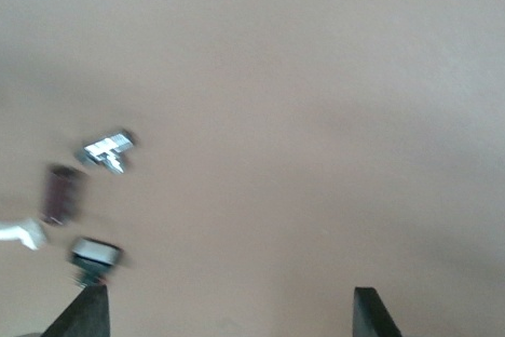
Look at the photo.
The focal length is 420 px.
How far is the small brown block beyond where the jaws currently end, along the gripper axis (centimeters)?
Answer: 28.6
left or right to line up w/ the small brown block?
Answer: left
